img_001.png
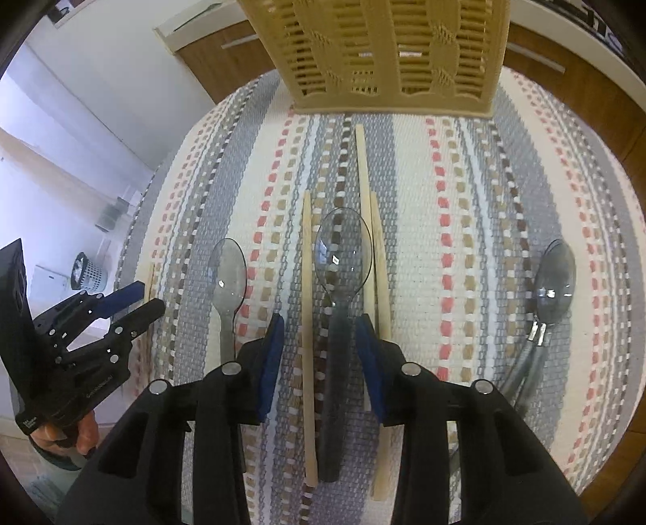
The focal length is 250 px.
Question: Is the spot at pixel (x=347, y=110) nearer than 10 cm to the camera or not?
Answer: No

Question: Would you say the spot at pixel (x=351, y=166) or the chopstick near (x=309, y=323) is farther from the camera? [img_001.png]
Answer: Depth comparison of the spot at pixel (x=351, y=166) and the chopstick near (x=309, y=323): the farther is the spot at pixel (x=351, y=166).

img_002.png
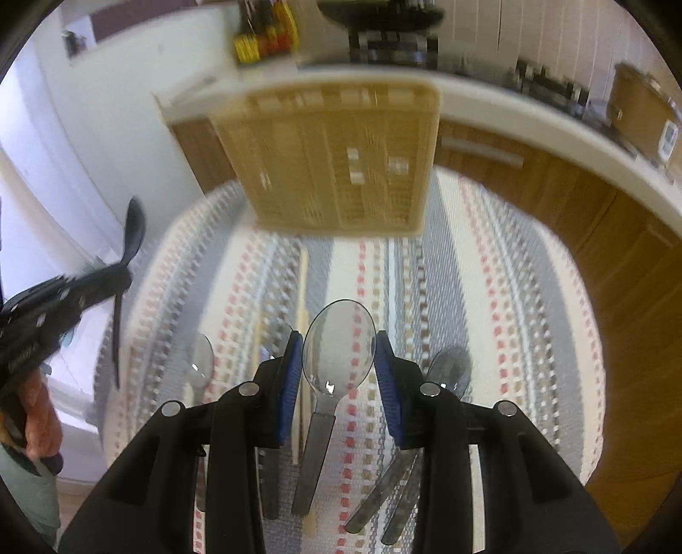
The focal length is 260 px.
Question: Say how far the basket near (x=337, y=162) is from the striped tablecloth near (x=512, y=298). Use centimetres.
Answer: Measured in 3D, the distance from the basket near (x=337, y=162) to the striped tablecloth near (x=512, y=298) is 20.7 cm.

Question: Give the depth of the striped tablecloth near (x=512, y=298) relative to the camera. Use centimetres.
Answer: The camera is separated from the striped tablecloth near (x=512, y=298) by 21.6 cm.

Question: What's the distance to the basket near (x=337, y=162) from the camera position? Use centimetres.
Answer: The estimated depth of the basket near (x=337, y=162) from the camera is 20.7 cm.

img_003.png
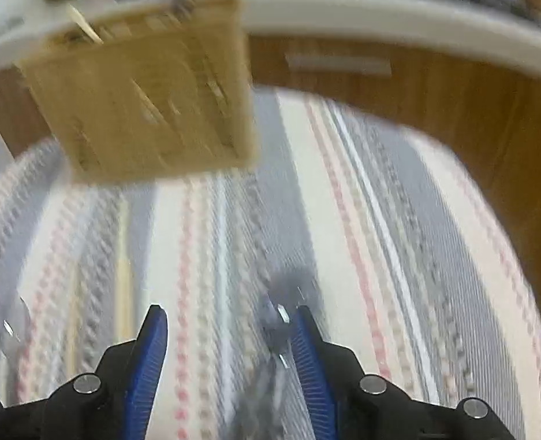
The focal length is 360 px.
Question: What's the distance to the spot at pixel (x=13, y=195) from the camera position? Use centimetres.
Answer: The z-distance from the camera to the spot at pixel (x=13, y=195) is 32.2 cm.

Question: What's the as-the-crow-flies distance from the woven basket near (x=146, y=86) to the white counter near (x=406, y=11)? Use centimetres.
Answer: The 3D distance between the woven basket near (x=146, y=86) and the white counter near (x=406, y=11) comes to 32.7 cm.

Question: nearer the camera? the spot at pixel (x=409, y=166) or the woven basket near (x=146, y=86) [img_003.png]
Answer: In the comparison between the spot at pixel (x=409, y=166) and the woven basket near (x=146, y=86), the closer to the camera is the woven basket near (x=146, y=86).

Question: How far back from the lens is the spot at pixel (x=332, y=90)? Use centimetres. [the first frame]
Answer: Measured from the camera, the spot at pixel (x=332, y=90) is 16.9 cm away.

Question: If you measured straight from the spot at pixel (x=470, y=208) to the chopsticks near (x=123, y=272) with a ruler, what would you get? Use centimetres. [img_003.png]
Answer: Straight-line distance, the spot at pixel (x=470, y=208) to the chopsticks near (x=123, y=272): 29.0 cm.

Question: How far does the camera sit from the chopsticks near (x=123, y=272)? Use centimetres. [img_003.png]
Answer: The distance from the camera to the chopsticks near (x=123, y=272) is 25.0 cm.

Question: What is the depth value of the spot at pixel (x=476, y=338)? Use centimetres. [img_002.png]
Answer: Seen from the camera, the spot at pixel (x=476, y=338) lies at a depth of 20.2 cm.

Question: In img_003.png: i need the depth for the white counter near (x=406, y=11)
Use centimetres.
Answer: The estimated depth of the white counter near (x=406, y=11) from the camera is 36.1 cm.

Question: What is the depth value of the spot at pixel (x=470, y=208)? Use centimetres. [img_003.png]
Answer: The depth of the spot at pixel (x=470, y=208) is 27.4 cm.

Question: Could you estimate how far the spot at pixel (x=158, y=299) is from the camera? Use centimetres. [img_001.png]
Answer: The spot at pixel (x=158, y=299) appears at a camera distance of 17.4 cm.

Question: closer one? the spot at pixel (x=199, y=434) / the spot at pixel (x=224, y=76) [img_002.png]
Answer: Of the spot at pixel (x=199, y=434) and the spot at pixel (x=224, y=76), the one in front from the camera's view is the spot at pixel (x=199, y=434).

